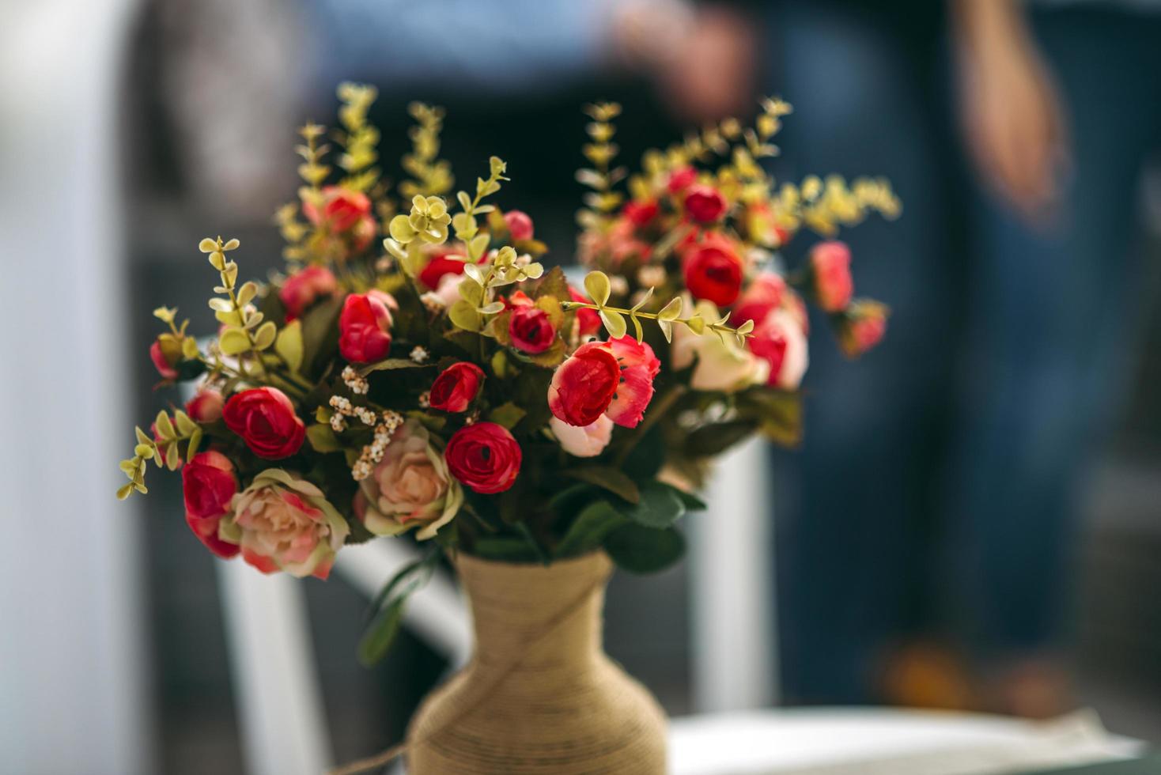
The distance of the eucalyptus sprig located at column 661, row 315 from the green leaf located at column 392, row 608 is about 9.0 inches.
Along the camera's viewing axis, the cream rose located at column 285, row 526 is 26.5 inches out.
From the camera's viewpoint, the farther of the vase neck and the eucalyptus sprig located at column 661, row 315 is the vase neck.
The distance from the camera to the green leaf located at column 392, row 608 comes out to 30.2 inches.
